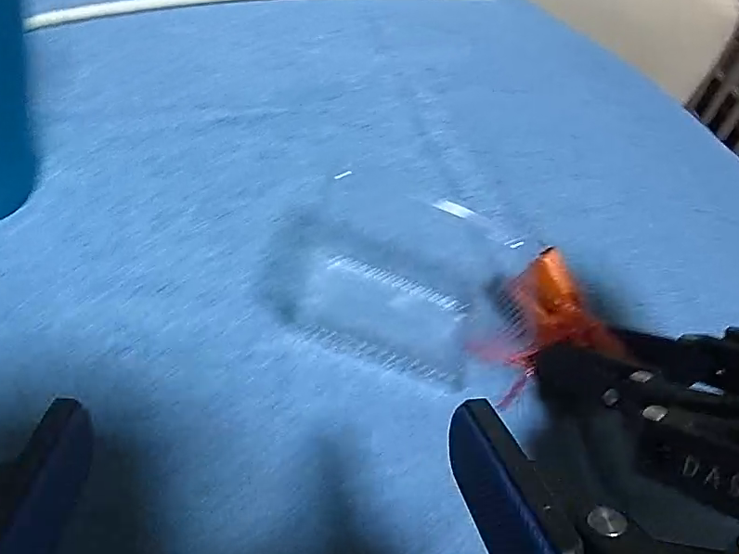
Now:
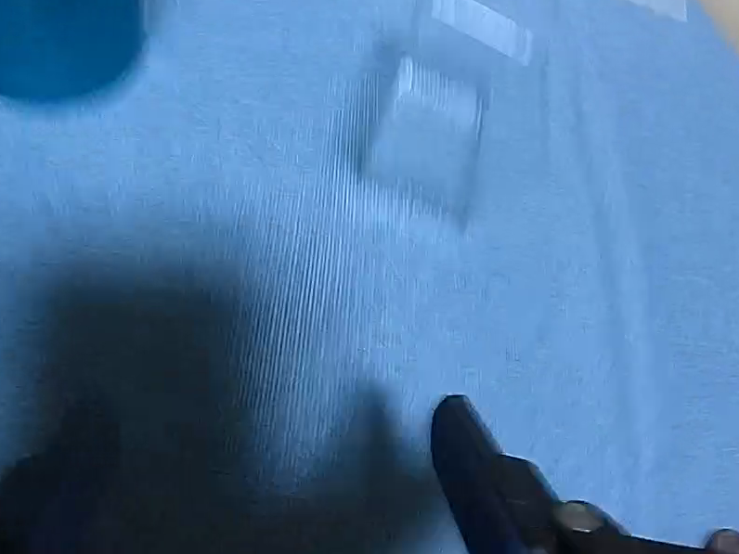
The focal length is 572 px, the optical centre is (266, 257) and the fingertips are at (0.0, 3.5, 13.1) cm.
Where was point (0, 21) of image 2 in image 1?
out of view
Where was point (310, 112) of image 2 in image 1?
[195, 182]
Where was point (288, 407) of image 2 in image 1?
[244, 468]
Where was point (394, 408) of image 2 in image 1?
[350, 458]
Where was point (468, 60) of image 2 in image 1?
[316, 106]
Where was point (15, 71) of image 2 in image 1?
out of view
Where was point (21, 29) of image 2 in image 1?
out of view
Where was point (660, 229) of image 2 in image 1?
[528, 199]
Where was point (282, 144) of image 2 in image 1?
[180, 212]
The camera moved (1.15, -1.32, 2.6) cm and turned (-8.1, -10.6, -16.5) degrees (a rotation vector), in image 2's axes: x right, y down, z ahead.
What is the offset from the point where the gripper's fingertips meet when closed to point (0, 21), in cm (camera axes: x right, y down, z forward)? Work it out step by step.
Match in image 1: out of view, so can't triangulate
Depth by eye ≈ 15.0 cm
Right of the camera ≈ -8.1 cm
Down from the camera ≈ -7.2 cm
Offset = (right, down, depth) − fingertips = (-8.1, -7.2, 15.0) − (0.0, 3.5, 13.1) = (-8.1, -10.7, 1.9) cm
Between the fingers? no
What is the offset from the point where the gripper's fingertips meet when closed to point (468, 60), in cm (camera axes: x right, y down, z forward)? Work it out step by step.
Match in image 1: (316, 106)
Lens distortion: too large to triangulate
Depth by eye ≈ 23.2 cm
Right of the camera ≈ 9.0 cm
Down from the camera ≈ -8.8 cm
Offset = (right, down, depth) − fingertips = (9.0, -8.8, 23.2) − (0.0, 3.5, 13.1) = (9.0, -12.3, 10.1) cm
Between the fingers? no
